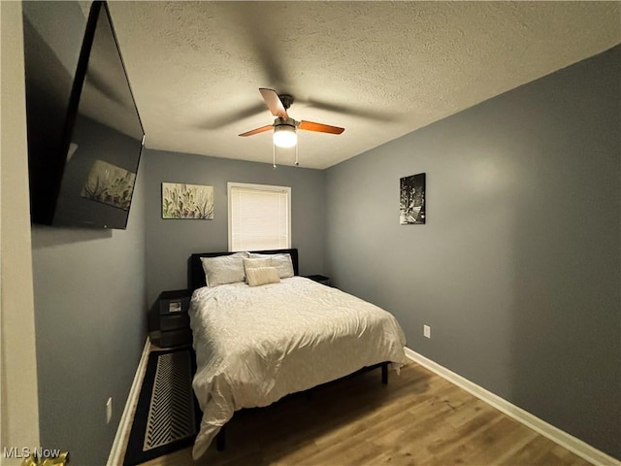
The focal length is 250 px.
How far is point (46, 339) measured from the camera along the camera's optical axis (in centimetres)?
83

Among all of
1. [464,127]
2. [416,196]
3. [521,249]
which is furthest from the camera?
[416,196]

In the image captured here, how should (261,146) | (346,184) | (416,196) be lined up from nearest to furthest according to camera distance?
(416,196), (261,146), (346,184)

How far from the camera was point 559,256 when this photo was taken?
1.68 meters

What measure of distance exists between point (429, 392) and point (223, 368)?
1807mm

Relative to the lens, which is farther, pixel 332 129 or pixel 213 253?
pixel 213 253

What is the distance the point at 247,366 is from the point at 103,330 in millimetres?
860

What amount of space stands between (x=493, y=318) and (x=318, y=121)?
2.35 metres

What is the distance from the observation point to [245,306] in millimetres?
2354

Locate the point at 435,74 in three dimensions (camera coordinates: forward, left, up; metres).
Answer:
(1.72, -0.87, 1.10)

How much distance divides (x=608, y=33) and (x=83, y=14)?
2.74 m

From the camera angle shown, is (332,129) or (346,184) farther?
(346,184)

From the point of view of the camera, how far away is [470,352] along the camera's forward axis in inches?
87.0

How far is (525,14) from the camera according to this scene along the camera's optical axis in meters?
1.24

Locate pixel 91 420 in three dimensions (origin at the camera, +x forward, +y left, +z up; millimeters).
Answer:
(1190, 1053, -903)

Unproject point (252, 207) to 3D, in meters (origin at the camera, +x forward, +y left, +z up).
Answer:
(3.89, 0.91, 0.40)

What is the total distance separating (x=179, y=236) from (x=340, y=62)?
9.64 ft

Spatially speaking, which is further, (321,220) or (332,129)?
(321,220)

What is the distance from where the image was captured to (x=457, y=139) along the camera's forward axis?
231 centimetres

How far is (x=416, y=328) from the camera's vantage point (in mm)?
2715

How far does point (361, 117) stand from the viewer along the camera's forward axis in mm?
2398

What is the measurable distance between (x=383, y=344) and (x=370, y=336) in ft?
0.53

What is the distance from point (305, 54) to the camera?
150cm
